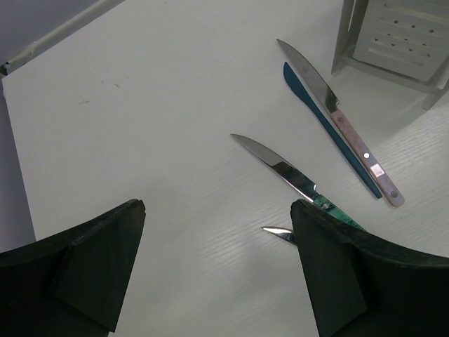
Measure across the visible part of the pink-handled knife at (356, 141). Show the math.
Actual size: about 22.1 cm
Edges: (288, 44), (401, 204)
Size in the image = sqrt((401 - 288)^2 + (204 - 44)^2) = 196 px
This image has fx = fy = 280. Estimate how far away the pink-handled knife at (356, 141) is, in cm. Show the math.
Depth = focal length * actual size / size in the image = 280 * 22.1 / 196 = 31.6 cm
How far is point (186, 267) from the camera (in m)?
0.302
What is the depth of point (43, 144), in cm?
39.6
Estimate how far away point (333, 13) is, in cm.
33.1
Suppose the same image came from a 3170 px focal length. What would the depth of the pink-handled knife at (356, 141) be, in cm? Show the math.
Depth = focal length * actual size / size in the image = 3170 * 22.1 / 196 = 357.4 cm
